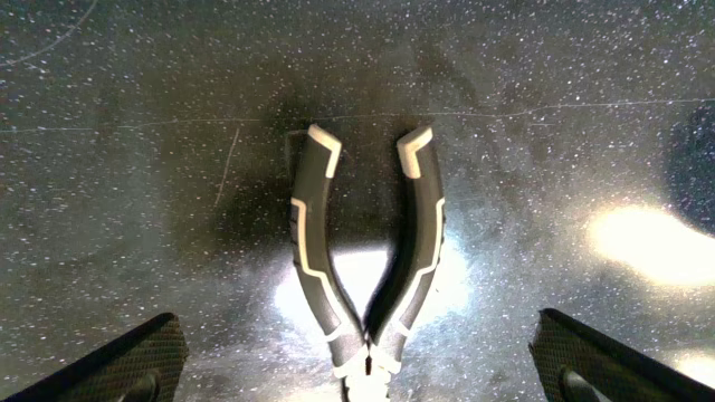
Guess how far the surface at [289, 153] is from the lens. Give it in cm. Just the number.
13.5
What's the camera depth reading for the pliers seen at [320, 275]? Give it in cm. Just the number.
13.0
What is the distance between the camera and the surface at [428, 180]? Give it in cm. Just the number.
12.8
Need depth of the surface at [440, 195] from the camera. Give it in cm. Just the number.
13.1
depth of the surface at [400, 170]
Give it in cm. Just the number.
14.2
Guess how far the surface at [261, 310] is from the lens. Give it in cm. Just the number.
14.6
